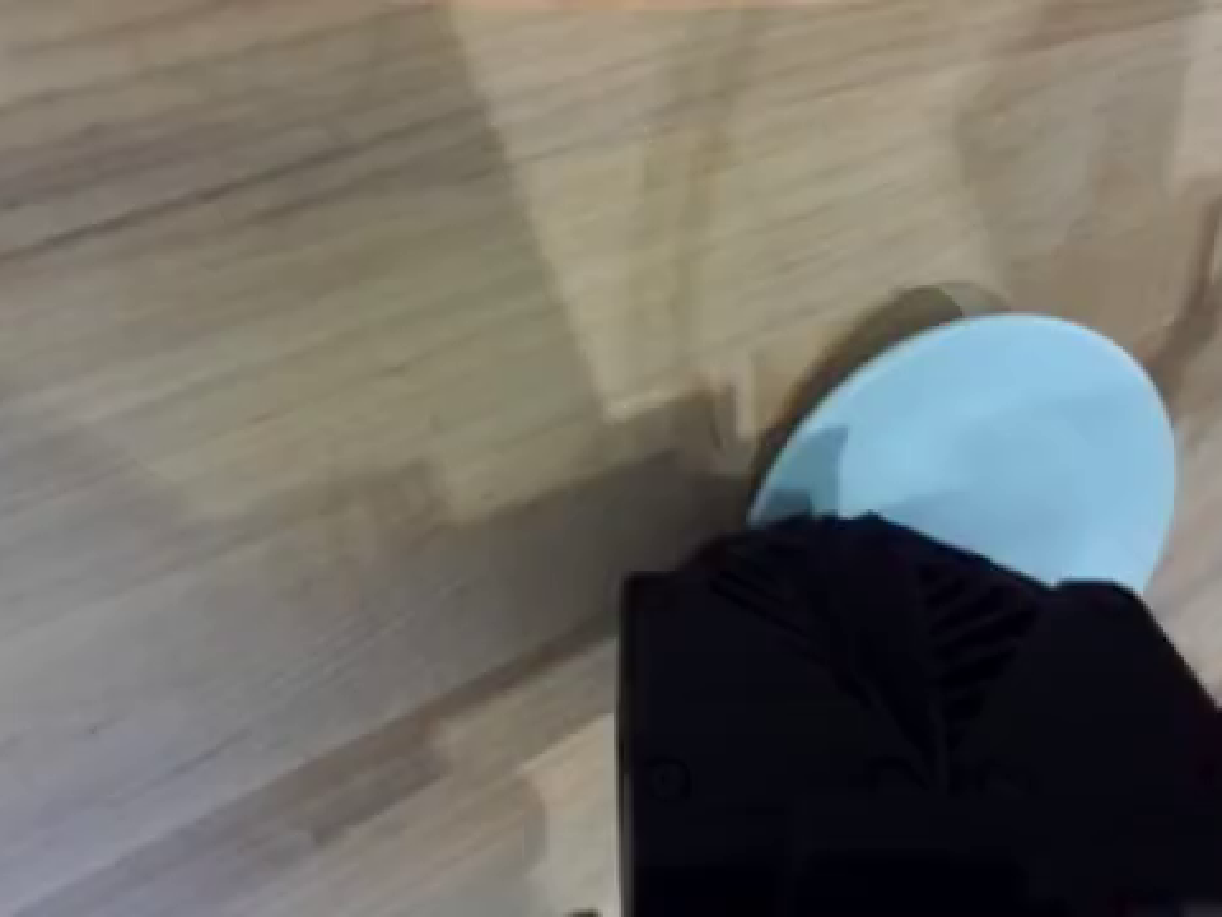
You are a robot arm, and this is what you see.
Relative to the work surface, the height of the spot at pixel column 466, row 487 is 0 millimeters.
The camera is 126 millimeters above the work surface.
